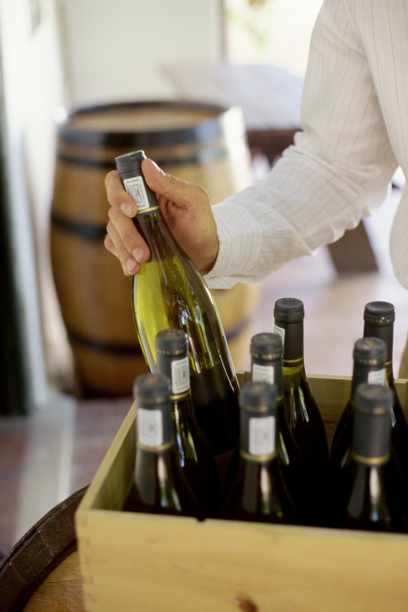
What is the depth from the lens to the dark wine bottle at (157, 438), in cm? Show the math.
Edges: (162, 376), (150, 513)
Actual size across the line of sight ≈ 12.4 cm
Apparent size = sqrt((162 - 150)^2 + (513 - 376)^2) = 138 px
Focal length ≈ 660 px
Distance from the camera = focal length * actual size / apparent size = 660 * 12.4 / 138 = 59.3 cm
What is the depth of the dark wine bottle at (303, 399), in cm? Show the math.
Edges: (284, 298), (315, 476)
Actual size across the line of sight ≈ 21.0 cm
Apparent size = sqrt((315 - 284)^2 + (476 - 298)^2) = 181 px
Distance from the camera = focal length * actual size / apparent size = 660 * 21.0 / 181 = 76.6 cm
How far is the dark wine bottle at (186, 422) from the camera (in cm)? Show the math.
Edges: (166, 330), (209, 516)
Actual size across the line of sight ≈ 19.6 cm
Apparent size = sqrt((209 - 166)^2 + (516 - 330)^2) = 191 px
Distance from the camera = focal length * actual size / apparent size = 660 * 19.6 / 191 = 67.7 cm
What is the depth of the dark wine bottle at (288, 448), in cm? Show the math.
Edges: (268, 333), (301, 515)
Actual size across the line of sight ≈ 18.8 cm
Apparent size = sqrt((301 - 268)^2 + (515 - 333)^2) = 185 px
Distance from the camera = focal length * actual size / apparent size = 660 * 18.8 / 185 = 67.1 cm
